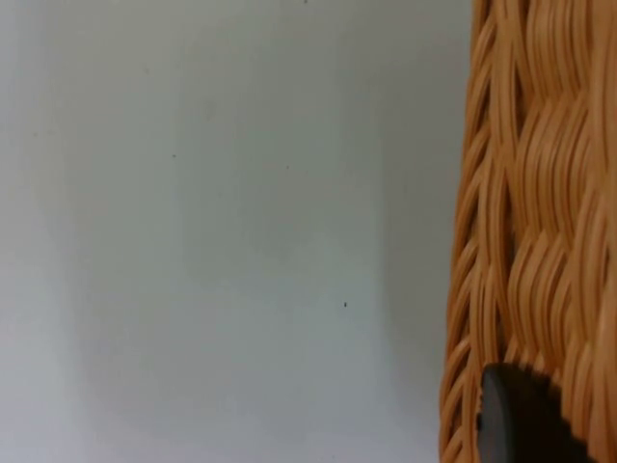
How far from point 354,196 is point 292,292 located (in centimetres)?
5.2

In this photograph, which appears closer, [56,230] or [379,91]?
[56,230]

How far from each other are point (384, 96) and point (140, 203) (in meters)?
0.120

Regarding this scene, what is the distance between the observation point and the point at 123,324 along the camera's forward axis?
229 millimetres

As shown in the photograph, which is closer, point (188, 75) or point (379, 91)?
point (188, 75)

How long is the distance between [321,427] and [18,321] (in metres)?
0.138

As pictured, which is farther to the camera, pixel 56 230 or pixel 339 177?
pixel 339 177

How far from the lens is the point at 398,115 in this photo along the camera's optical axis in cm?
27.6

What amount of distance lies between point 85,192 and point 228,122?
2.42 inches

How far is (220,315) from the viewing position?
9.71 inches

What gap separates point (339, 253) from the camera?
0.270 m

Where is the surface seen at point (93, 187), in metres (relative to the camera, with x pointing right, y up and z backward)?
(-0.081, 0.020, -0.219)

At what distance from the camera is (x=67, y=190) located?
0.215 meters

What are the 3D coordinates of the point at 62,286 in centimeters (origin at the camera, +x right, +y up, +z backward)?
(-9.1, -1.6, -21.8)

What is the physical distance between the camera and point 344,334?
276 millimetres

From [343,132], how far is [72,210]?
0.118 meters

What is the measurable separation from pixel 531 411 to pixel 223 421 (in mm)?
160

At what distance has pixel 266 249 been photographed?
0.253 m

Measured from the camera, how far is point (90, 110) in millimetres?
216

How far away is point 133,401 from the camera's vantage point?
235mm

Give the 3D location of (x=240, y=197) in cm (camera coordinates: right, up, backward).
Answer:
(-3.0, 1.9, -24.5)
